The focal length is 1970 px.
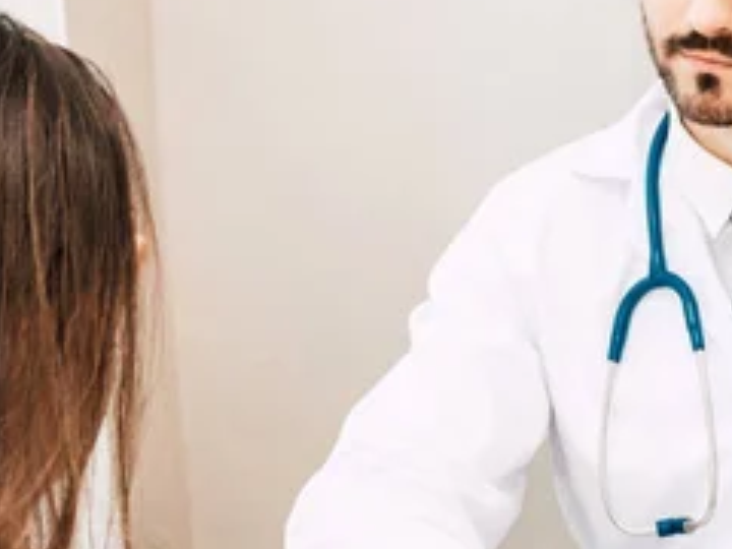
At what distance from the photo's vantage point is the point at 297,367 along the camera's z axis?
2710mm

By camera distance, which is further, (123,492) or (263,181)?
(263,181)

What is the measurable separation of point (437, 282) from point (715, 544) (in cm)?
38

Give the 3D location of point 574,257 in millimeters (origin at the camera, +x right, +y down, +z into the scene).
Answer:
(204, -16, 1919)

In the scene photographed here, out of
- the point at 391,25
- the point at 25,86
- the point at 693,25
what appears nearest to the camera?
the point at 25,86

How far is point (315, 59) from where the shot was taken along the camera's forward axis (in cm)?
263

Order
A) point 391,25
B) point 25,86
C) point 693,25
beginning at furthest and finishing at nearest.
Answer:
point 391,25
point 693,25
point 25,86

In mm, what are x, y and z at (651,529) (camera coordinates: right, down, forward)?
(272, 243, 1872)

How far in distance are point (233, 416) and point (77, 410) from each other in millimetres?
1803

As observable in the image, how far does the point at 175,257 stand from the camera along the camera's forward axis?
2734 millimetres

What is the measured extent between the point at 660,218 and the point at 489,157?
0.72 metres

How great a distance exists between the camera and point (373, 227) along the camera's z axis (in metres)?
2.65

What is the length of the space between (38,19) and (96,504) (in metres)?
0.57

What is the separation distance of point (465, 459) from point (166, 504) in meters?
1.03

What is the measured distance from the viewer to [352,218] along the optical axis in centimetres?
265

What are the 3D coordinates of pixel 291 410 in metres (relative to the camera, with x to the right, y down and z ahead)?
(-0.10, 0.19, 2.72)

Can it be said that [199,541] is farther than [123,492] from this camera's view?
Yes

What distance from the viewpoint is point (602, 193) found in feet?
6.39

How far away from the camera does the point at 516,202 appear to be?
199 cm

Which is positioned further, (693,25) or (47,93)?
(693,25)

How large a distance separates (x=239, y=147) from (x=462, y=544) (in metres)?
1.14

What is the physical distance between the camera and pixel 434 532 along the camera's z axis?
1.64 m

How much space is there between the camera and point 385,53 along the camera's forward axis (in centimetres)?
260
